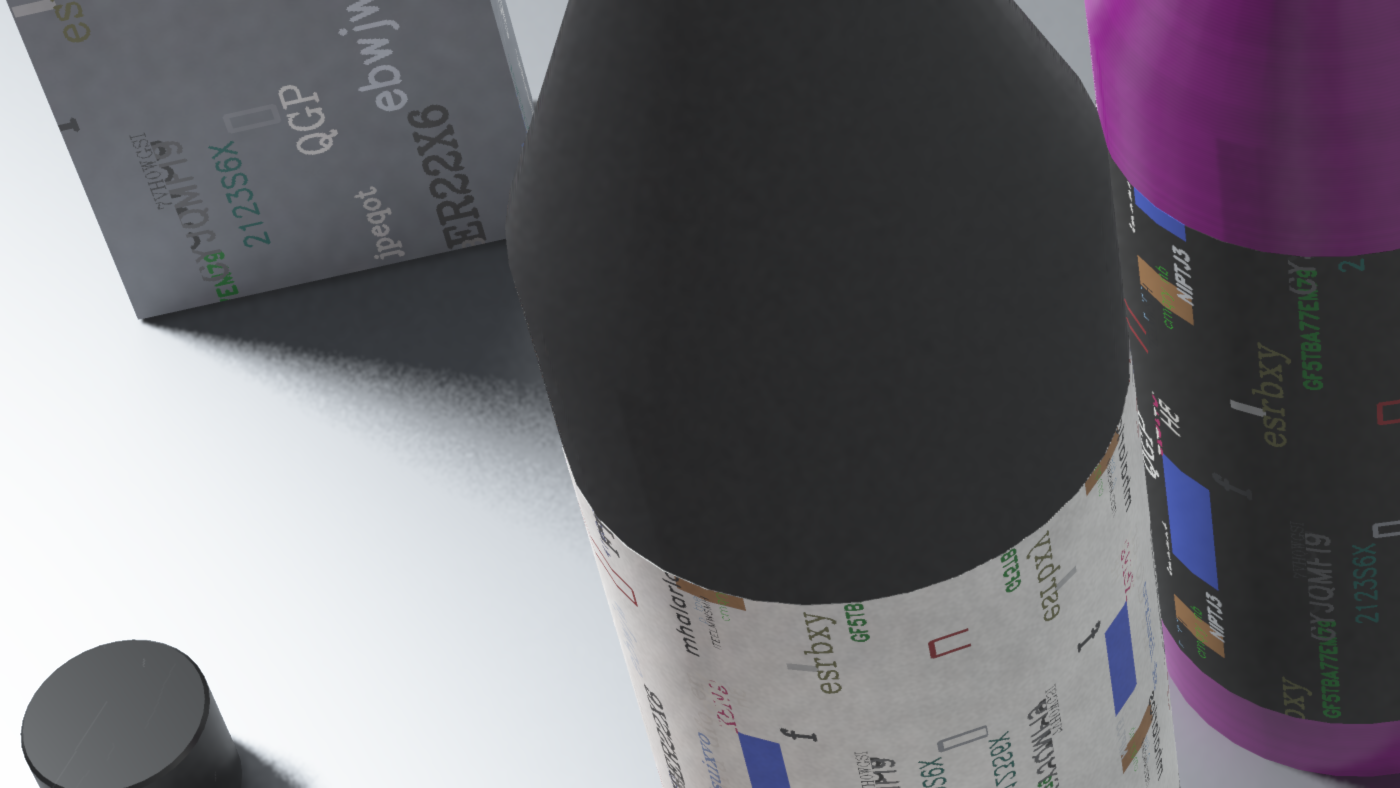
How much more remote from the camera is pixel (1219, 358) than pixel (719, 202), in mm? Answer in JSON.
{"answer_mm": 118}

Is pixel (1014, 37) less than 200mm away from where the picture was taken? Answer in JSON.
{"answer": false}

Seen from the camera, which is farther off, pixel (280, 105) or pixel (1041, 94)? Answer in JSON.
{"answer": "pixel (280, 105)"}

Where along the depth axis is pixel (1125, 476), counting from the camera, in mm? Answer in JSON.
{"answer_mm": 480}

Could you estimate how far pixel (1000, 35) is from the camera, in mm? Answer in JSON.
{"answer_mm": 434}

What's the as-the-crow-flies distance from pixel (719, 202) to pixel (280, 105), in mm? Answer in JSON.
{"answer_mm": 280}

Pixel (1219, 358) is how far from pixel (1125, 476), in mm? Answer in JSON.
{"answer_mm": 67}

